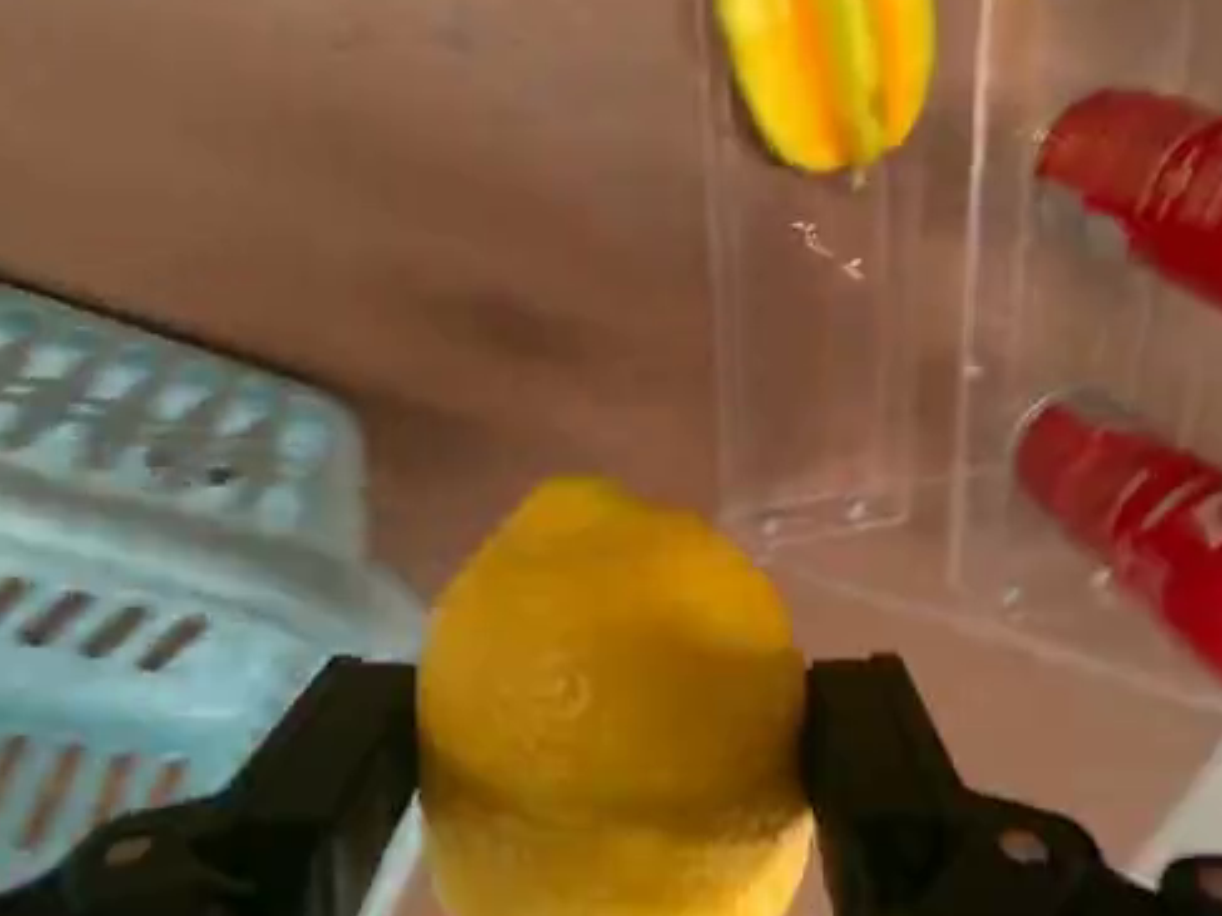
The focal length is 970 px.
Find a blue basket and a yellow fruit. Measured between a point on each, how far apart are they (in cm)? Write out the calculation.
Blue basket: at (116, 568), depth ≈ 19.6 cm
Yellow fruit: at (613, 681), depth ≈ 11.6 cm
Offset in the image plane ≈ 10.6 cm
Depth offset = 19.6 − 11.6 = 8.0 cm
Straight-line distance = √(offset in the image plane² + depth offset²) = √(10.6² + 8.0²) = 13.3 cm
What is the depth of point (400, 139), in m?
0.348
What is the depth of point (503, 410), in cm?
39.6
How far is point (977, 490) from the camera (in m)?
0.464
